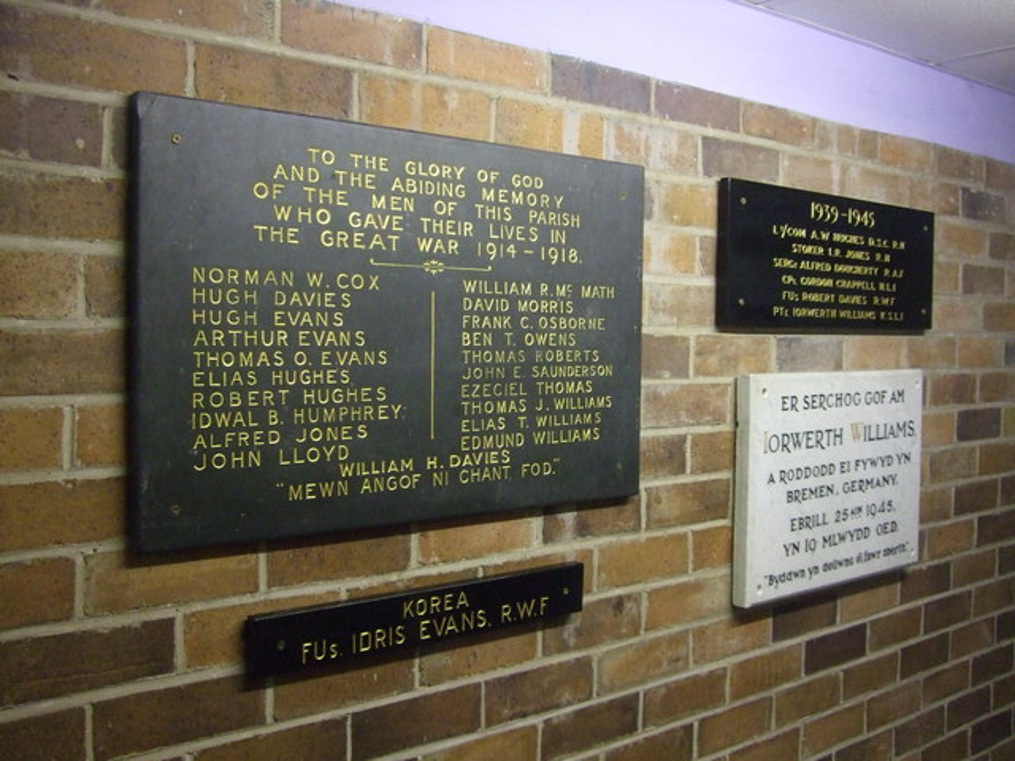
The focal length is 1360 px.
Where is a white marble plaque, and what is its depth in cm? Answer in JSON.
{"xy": [825, 481], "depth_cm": 198.9}
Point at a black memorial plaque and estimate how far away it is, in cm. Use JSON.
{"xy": [370, 327], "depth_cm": 151.6}
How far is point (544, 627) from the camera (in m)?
1.711
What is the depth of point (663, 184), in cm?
179.3
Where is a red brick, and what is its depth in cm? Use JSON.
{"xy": [164, 579], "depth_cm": 143.7}
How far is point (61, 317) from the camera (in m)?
1.372
